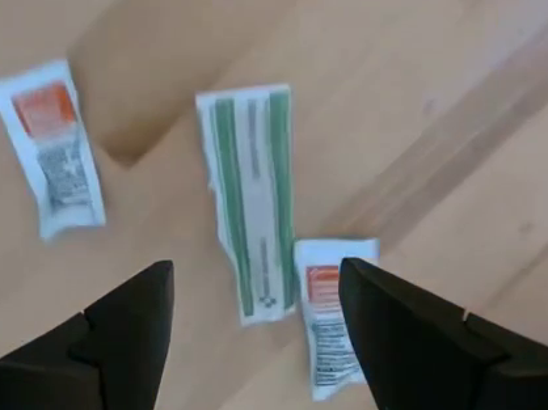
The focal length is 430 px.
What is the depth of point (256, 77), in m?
0.157
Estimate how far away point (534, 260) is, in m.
0.167
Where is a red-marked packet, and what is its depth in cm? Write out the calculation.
Position in the image: (329, 308)
Edges: (336, 239), (336, 393)
Size in the image = 393 - 239 = 154 px
Actual size ≈ 6.4 cm
Depth = focal length · actual size / size in the image = 430 · 6.4 / 154 = 17.9 cm
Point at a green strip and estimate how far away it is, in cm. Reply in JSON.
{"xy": [251, 199], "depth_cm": 16.2}
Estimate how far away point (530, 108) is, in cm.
15.9
